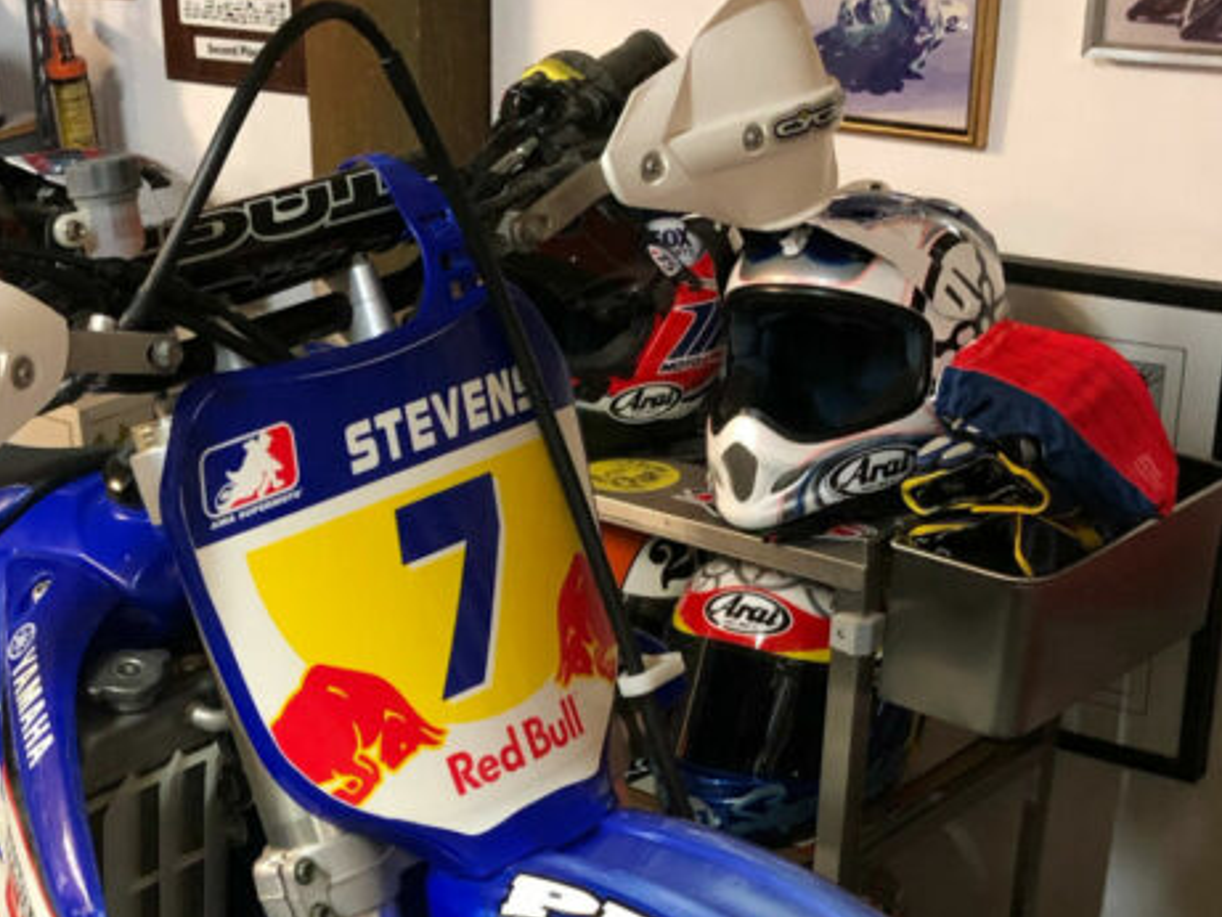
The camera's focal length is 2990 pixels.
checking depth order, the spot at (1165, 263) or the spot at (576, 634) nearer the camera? That's the spot at (576, 634).
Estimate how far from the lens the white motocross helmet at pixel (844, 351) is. 2.6 meters from the camera.
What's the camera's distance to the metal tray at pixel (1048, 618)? That's 2.4 meters.
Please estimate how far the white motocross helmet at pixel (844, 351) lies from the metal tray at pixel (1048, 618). Around 0.3 meters.
